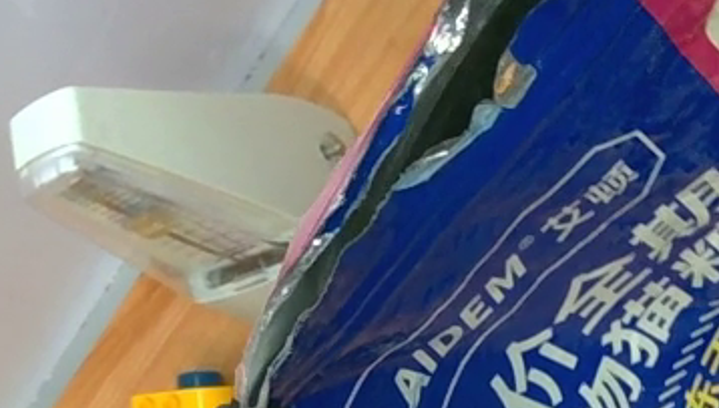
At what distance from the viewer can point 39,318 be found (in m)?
0.556

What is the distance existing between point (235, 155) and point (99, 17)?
0.124 metres

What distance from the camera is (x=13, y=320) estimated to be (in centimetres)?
54.0

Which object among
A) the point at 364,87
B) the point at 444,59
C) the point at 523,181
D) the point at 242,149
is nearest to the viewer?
the point at 444,59

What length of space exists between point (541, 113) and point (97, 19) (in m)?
0.369

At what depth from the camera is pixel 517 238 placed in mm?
151

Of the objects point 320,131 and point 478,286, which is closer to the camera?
point 478,286

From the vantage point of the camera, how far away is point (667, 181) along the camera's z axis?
0.163 metres

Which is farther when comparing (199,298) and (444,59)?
(199,298)

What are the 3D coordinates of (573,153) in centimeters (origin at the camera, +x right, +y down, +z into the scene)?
(3.4, -0.8, 14.6)

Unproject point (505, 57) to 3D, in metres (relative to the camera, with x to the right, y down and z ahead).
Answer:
(0.020, -0.020, 0.128)

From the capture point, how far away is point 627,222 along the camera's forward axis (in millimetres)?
165

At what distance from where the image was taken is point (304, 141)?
0.454m

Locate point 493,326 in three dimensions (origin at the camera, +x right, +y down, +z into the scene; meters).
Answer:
(0.024, 0.023, 0.163)

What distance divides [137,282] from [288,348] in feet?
1.491

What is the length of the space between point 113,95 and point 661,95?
0.826ft

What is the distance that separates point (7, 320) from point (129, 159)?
0.251 metres

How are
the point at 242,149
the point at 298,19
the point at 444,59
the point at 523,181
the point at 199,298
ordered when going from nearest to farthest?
the point at 444,59, the point at 523,181, the point at 242,149, the point at 199,298, the point at 298,19

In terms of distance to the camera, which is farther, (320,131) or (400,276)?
(320,131)

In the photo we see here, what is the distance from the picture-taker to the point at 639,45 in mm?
140

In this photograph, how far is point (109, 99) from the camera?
0.349 m

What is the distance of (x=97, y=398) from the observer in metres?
0.559

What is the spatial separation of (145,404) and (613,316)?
30.7cm
